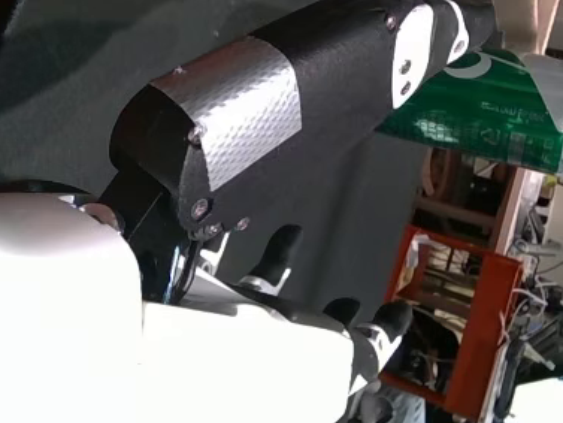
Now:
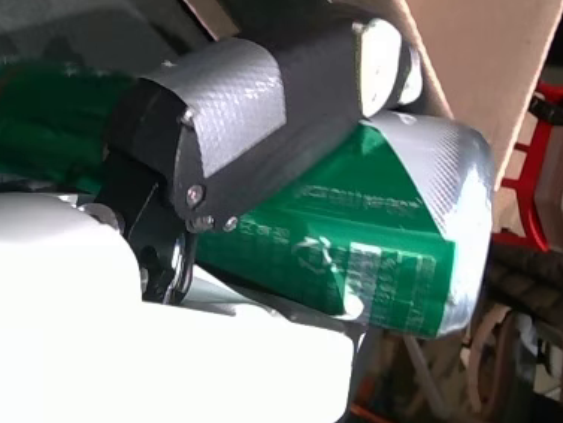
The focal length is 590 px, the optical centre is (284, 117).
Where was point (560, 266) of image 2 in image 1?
hidden
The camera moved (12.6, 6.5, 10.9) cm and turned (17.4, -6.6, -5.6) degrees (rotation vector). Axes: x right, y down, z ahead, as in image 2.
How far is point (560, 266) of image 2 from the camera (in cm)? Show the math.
In image 1: hidden, so can't triangulate
Depth ≈ 190.0 cm
